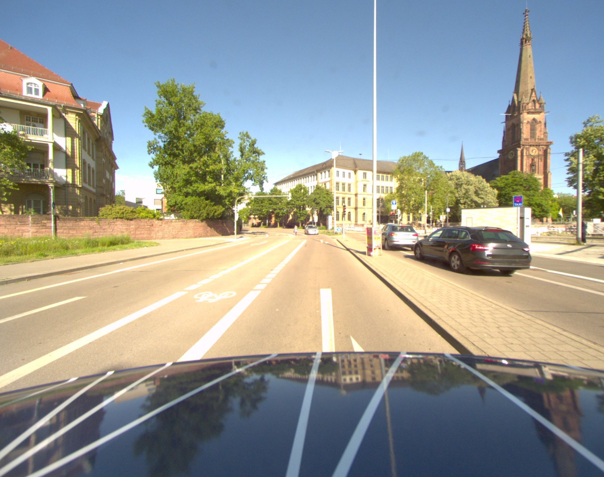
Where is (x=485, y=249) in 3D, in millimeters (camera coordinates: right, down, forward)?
(5074, 302, 6527)

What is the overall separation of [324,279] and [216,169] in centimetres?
2889

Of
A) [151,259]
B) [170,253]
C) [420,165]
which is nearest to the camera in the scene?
[151,259]

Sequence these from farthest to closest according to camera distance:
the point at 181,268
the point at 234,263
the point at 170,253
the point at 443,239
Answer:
the point at 170,253 → the point at 234,263 → the point at 181,268 → the point at 443,239

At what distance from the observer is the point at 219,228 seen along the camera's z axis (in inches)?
1408

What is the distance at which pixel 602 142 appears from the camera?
3727 centimetres

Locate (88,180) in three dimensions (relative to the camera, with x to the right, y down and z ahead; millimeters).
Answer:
(-29077, -8050, 36215)

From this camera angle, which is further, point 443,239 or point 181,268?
point 181,268

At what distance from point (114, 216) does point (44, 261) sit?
1389 cm

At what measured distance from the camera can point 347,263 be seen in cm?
1057

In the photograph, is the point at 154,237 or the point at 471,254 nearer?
the point at 471,254

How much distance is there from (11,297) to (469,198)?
74.1 m

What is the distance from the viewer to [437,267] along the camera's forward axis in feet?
29.8

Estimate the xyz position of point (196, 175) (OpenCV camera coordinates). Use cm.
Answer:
(-1328, -806, 3258)

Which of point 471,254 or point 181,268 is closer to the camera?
point 471,254

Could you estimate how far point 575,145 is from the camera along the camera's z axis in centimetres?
3826

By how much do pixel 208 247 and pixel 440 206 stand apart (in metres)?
56.2

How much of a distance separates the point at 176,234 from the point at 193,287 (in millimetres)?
24330

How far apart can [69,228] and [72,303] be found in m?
21.4

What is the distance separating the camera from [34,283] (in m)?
8.81

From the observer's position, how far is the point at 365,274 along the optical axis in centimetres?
823

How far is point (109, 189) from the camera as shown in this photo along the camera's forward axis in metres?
50.1

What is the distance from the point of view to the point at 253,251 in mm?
16792
